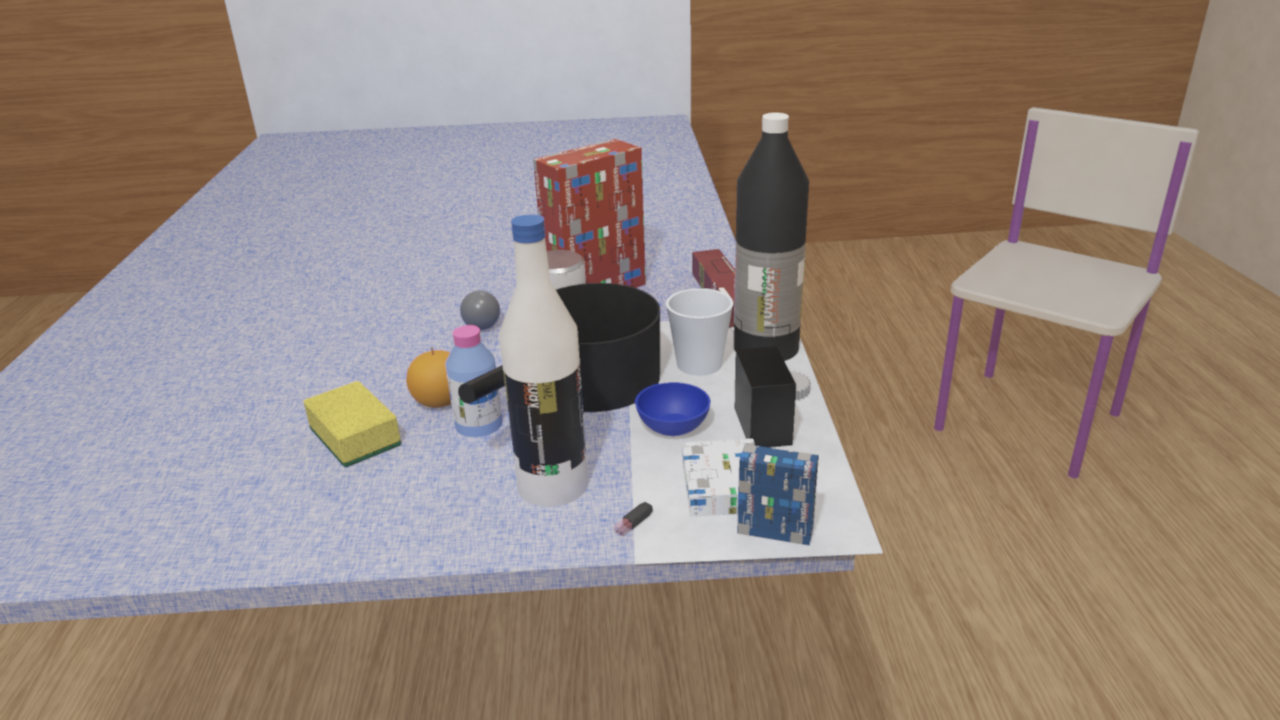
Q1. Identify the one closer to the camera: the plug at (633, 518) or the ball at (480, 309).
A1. The plug, by the look of it.

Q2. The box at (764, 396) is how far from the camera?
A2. About 1.00 metres.

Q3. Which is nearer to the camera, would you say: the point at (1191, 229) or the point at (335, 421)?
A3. Should be the point at (335, 421).

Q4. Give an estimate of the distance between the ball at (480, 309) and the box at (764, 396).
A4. 0.46 metres or so.

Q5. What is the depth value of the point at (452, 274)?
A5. About 1.49 metres.

